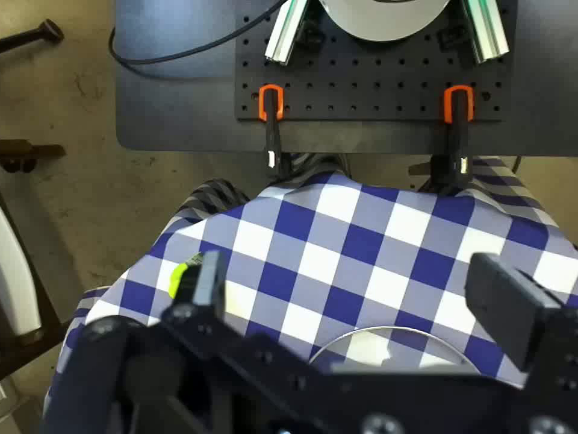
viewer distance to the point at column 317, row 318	559 millimeters
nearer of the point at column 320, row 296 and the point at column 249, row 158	The point at column 320, row 296
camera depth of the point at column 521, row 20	514 millimeters
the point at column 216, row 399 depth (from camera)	98 millimeters
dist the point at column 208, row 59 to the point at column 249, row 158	781 millimeters
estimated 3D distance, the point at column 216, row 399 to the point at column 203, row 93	508 millimeters
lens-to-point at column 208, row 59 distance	549 millimeters
